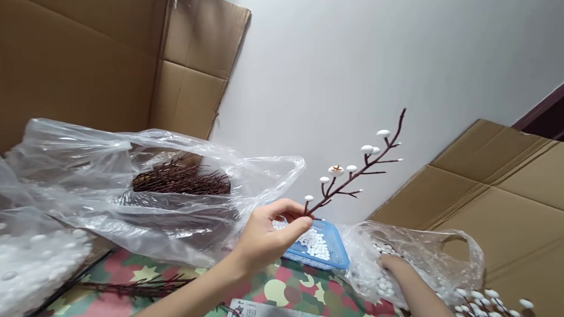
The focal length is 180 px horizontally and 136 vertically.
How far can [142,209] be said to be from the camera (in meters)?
0.236

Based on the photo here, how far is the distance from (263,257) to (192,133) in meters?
0.467

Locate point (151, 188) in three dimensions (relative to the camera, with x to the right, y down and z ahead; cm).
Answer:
(-32.6, 9.9, 40.7)

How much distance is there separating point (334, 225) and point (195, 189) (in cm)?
45.7

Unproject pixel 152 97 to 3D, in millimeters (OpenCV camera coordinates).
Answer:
(-341, -213, 451)

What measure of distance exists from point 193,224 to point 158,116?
0.416 meters

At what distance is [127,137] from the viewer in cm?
26.3

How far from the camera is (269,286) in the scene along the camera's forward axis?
340 mm

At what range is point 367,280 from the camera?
404 mm

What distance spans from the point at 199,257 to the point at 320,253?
0.351 metres

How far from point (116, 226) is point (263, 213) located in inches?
8.51

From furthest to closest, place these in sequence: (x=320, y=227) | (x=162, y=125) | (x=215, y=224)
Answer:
(x=320, y=227)
(x=162, y=125)
(x=215, y=224)

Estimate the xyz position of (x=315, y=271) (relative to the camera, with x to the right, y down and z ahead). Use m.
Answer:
(0.084, 0.381, 0.426)

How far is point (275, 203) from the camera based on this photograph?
8.12 inches

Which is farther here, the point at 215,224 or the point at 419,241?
the point at 419,241

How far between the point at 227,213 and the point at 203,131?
12.99 inches

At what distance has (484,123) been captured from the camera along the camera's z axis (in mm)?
479

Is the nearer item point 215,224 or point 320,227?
point 215,224

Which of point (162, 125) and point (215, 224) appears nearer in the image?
point (215, 224)

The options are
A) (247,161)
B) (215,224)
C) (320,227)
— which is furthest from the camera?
(320,227)

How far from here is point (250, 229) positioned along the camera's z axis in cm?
18.6

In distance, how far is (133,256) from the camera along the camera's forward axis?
29.6 cm

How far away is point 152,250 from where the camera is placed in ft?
0.772
